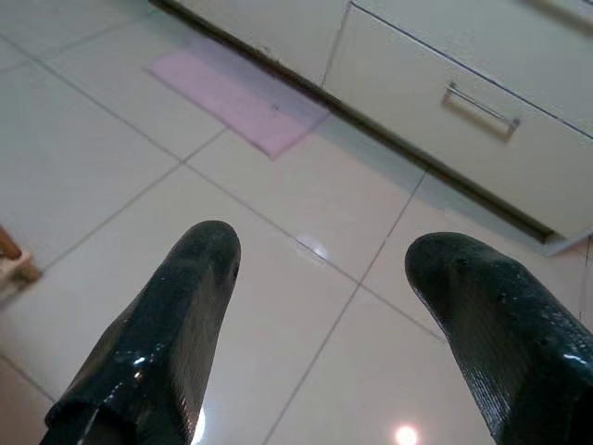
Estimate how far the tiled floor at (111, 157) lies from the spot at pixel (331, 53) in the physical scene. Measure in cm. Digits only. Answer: 57.7
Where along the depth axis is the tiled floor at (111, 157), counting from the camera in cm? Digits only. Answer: 83.1
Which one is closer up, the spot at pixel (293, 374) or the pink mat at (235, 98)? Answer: spot at pixel (293, 374)
